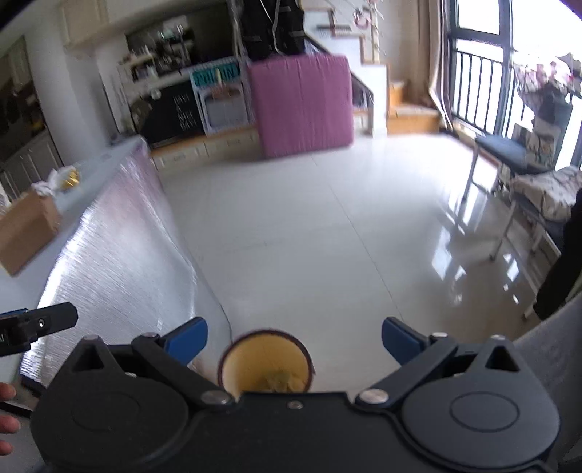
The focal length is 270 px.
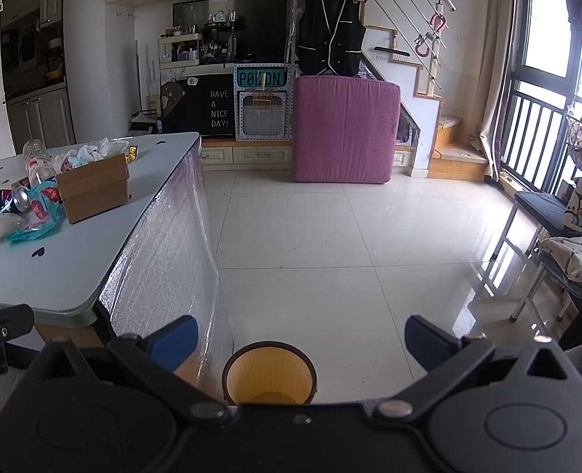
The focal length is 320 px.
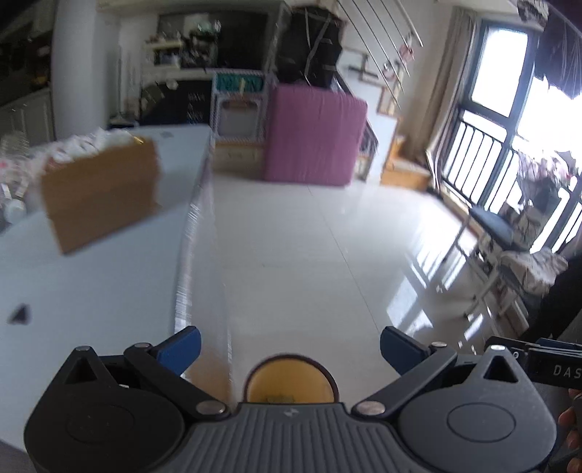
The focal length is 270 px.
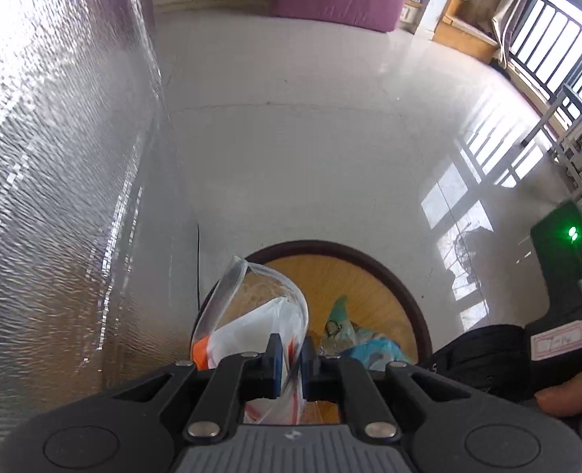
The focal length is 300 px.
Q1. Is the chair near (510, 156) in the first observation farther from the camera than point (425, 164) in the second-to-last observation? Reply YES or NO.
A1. NO

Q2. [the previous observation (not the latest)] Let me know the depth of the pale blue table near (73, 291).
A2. roughly 0.18 metres

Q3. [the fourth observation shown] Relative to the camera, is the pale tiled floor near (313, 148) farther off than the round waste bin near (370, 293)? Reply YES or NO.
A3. YES

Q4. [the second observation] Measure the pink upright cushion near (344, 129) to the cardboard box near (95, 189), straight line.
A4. roughly 1.89 metres

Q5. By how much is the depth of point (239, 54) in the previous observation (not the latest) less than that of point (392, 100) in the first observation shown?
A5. 0.39 metres

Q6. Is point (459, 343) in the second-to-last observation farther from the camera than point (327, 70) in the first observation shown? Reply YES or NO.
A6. NO

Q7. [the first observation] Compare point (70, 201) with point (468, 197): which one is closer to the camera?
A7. point (70, 201)

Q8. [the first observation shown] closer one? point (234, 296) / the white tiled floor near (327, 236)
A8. point (234, 296)

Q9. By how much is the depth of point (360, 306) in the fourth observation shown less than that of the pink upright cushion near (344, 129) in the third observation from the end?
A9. 1.73 metres

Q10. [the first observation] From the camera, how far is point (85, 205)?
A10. roughly 0.36 metres

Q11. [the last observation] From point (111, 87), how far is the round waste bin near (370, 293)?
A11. roughly 0.34 metres

